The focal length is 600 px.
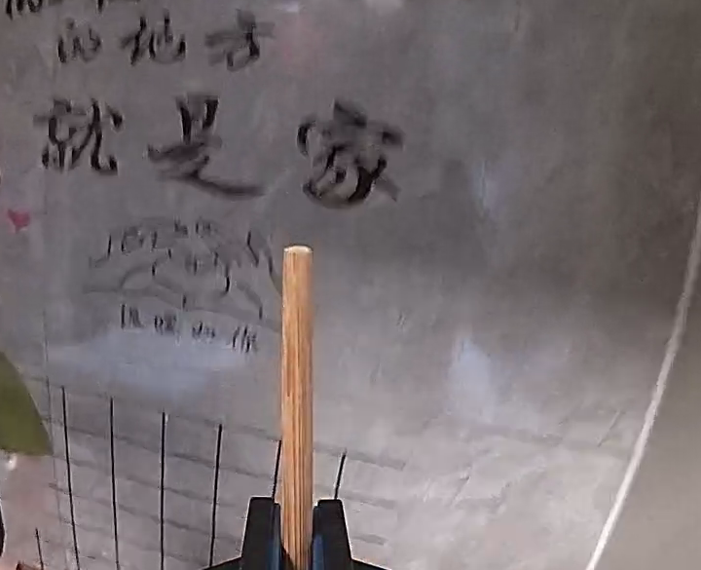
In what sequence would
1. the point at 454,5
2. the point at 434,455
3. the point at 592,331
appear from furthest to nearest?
the point at 434,455 → the point at 592,331 → the point at 454,5

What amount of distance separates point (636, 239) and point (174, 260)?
270 millimetres

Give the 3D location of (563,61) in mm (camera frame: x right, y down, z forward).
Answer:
(116, -123, 296)

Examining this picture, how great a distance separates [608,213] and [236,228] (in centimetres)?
21.1

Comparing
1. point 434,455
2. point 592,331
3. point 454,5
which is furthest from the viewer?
point 434,455

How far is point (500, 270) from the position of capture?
0.326 m

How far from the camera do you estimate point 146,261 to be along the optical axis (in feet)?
1.169

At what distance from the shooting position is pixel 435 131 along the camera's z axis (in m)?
0.315

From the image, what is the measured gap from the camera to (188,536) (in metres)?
0.398

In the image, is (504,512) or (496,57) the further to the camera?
(504,512)

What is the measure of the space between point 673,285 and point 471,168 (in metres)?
0.134

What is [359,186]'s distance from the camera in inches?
12.91

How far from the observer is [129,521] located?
40.4 centimetres

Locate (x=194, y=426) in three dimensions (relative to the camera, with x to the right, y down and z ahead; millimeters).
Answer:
(-102, 92, 376)

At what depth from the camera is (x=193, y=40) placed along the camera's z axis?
32.3cm

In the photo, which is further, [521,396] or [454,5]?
[521,396]

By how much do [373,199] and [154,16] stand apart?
0.172 meters

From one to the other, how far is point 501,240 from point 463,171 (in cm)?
4.2

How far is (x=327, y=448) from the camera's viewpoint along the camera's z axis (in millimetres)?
364

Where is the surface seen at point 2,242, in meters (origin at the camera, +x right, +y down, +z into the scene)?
(-0.241, -0.036, 0.370)

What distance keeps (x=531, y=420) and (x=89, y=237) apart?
29.7 cm

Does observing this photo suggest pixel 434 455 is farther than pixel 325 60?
Yes

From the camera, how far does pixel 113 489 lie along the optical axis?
399 mm
